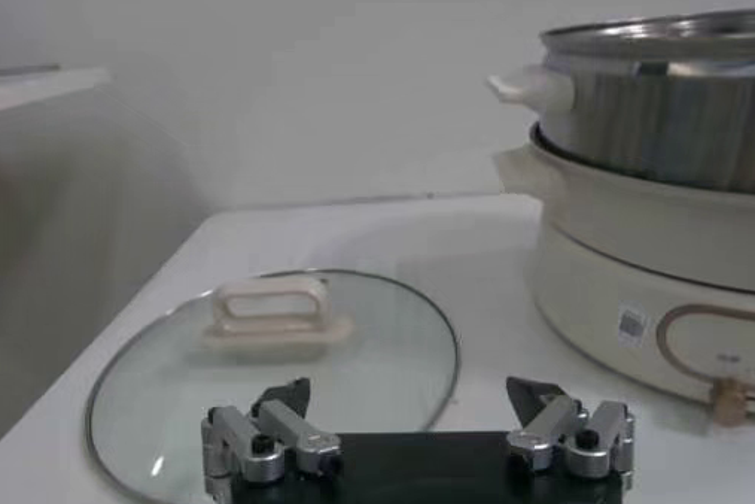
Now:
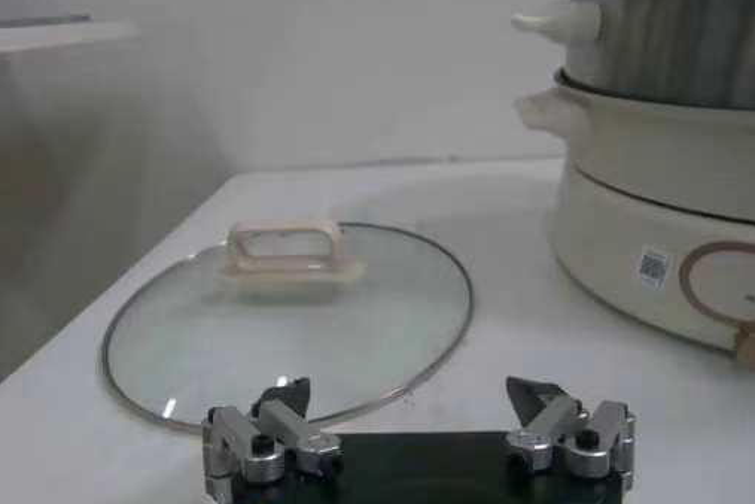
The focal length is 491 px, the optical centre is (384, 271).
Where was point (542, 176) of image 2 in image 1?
[521, 215]
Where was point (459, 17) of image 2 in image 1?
[431, 61]
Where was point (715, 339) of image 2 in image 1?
[692, 393]
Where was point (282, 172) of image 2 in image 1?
[259, 212]
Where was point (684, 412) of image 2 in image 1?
[667, 470]
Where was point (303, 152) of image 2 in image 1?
[280, 192]
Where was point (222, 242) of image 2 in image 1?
[203, 294]
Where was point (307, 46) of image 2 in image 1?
[282, 90]
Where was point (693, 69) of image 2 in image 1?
[663, 147]
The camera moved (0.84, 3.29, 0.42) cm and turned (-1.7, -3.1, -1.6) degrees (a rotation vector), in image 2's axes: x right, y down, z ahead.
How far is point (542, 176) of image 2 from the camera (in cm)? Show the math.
Match in image 1: (521, 215)
Lens distortion: small
Without the rotation = (521, 215) rotated by (1.7, 3.1, 1.6) degrees = (552, 203)
Parallax in y = 203 - 176 = 27 px
Pixels from centre = 203 - 271 = -68 px
Depth = (focal length * move down - pixels from centre * move ahead) / parallax = (491 * 3.29 - (-68) * 0.42) / 27 = (1615.39 - (-28.56)) / 27 = 1643.95 / 27 = 60.9 cm
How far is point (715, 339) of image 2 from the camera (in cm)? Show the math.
Match in image 1: (692, 393)
Lens distortion: small
Without the rotation = (692, 393) rotated by (1.7, 3.1, 1.6) degrees = (724, 391)
Parallax in y = 391 - 339 = 52 px
Pixels from centre = 391 - 271 = 120 px
Depth = (focal length * move down - pixels from centre * move ahead) / parallax = (491 * 3.29 - 120 * 0.42) / 52 = (1615.39 - 50.4) / 52 = 1564.99 / 52 = 30.1 cm
